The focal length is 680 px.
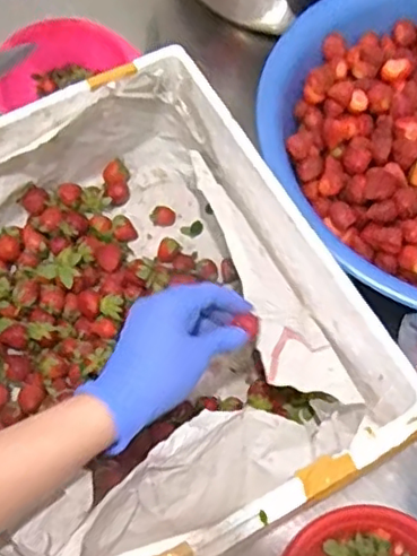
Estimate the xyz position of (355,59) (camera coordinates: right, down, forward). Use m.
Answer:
(0.153, -0.222, 0.735)

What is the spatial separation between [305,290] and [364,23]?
1.029 ft

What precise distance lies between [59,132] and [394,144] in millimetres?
313

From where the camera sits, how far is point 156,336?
0.473m

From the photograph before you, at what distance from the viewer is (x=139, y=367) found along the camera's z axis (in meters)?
0.462

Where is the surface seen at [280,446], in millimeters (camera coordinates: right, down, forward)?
(62, 145, 564)

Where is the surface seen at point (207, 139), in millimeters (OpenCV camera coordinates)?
(-1, -130, 675)

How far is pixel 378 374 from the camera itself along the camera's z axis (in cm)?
56.2

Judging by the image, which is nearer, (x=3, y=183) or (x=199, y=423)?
(x=199, y=423)

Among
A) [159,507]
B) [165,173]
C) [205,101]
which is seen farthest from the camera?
[165,173]

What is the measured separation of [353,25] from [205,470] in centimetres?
49.1

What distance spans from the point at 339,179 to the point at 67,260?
0.274 m

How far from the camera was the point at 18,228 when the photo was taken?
0.696 meters

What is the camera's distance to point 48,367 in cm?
60.9

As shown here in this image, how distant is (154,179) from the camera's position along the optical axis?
738mm

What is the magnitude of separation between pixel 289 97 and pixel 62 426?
436mm

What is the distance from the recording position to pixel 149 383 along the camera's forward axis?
0.456 m

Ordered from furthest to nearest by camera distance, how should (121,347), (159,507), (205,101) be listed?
(205,101) > (159,507) > (121,347)

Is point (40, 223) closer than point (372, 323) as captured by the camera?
No

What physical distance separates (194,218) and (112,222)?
8.5 cm

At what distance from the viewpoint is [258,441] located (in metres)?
0.554

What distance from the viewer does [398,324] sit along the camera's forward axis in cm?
62.1

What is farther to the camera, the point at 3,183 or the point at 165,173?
the point at 165,173
